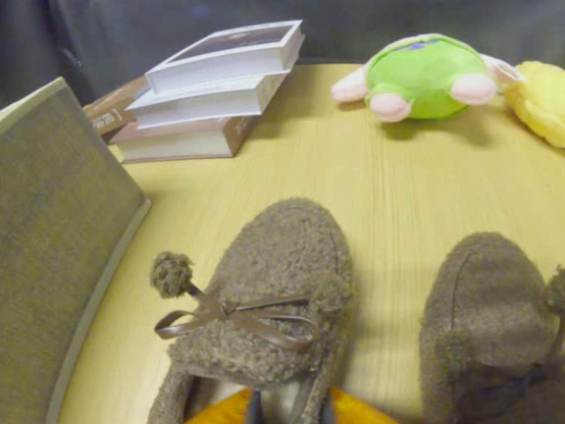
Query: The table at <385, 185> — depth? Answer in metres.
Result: around 0.273 metres
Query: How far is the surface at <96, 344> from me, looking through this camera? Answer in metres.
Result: around 0.207 metres
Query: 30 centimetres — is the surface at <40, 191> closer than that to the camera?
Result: yes
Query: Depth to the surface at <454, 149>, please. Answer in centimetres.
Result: around 29.7 centimetres
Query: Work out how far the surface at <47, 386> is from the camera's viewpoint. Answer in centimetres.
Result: around 16.2 centimetres
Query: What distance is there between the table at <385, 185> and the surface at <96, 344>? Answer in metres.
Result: around 0.289 metres
